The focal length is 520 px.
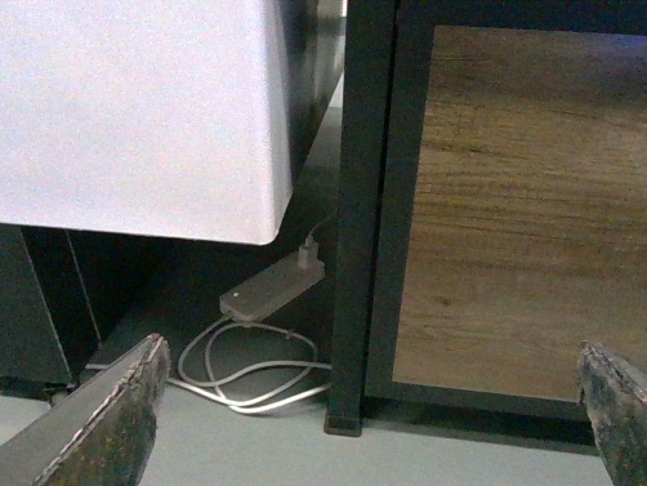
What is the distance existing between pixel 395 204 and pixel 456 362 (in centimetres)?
21.9

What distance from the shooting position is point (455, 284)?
528 mm

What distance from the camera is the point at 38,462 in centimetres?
6.5

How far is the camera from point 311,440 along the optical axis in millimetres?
709

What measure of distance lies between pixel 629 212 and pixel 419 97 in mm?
216

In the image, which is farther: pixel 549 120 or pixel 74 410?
pixel 549 120

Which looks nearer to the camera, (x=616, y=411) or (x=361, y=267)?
(x=616, y=411)

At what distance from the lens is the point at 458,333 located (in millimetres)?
564

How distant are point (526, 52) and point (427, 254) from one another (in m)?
0.205

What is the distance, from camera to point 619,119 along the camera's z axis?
0.413m

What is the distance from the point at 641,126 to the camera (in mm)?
414

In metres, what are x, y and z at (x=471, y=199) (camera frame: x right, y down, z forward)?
(0.136, -0.040, 0.472)

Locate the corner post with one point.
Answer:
(360, 191)

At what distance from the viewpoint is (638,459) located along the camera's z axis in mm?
81

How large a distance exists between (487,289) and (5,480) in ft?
1.662

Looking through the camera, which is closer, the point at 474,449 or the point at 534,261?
the point at 534,261

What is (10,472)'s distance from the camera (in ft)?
0.208

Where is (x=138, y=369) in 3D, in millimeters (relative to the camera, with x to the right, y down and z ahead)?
(-31, 21, 86)
